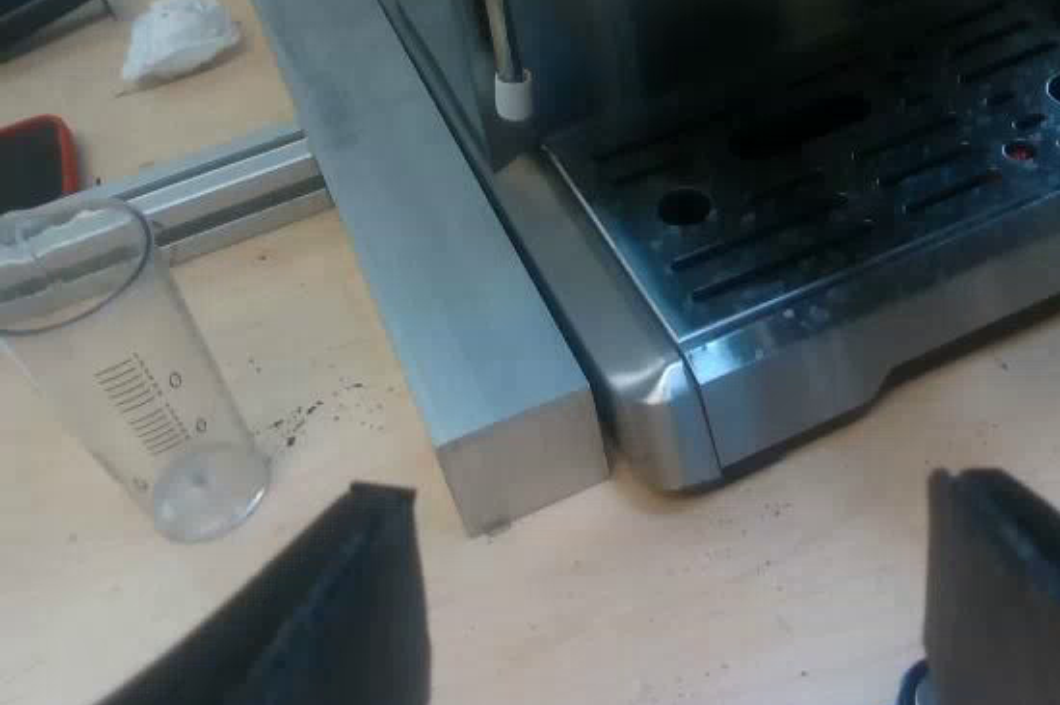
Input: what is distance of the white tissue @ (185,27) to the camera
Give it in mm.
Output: Around 562 millimetres
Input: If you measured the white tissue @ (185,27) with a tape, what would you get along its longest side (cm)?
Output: Around 5.4 centimetres
